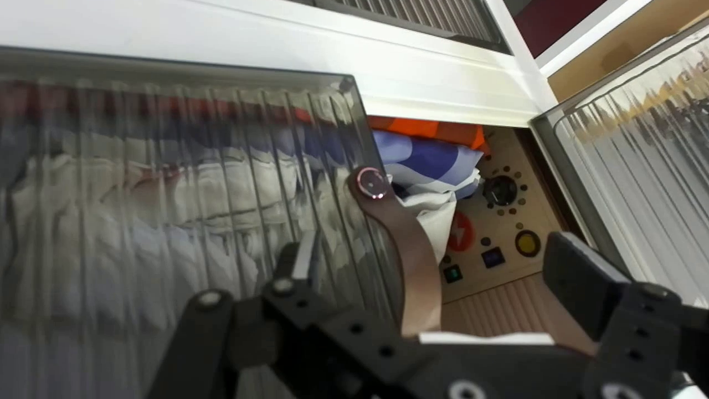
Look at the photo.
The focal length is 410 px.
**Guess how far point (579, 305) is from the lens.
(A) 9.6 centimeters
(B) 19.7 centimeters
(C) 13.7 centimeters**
C

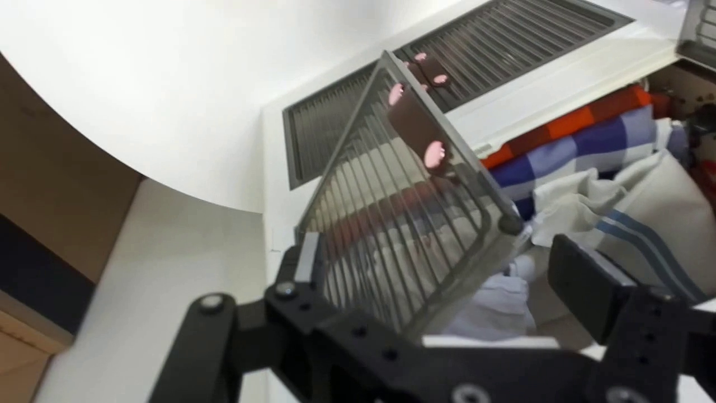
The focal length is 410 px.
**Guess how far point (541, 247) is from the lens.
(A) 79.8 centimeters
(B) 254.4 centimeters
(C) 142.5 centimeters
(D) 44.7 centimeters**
D

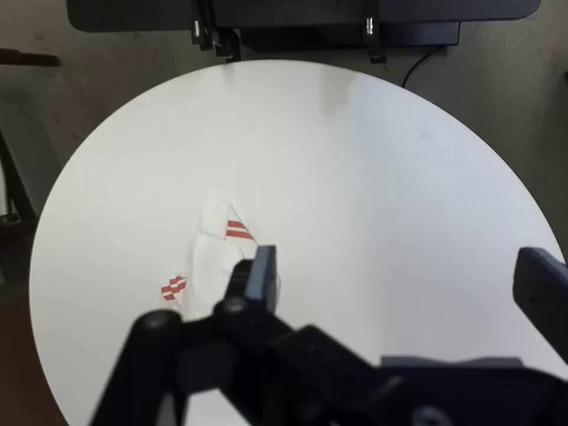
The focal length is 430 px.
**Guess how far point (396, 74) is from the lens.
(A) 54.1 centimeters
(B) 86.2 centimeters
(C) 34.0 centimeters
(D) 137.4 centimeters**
D

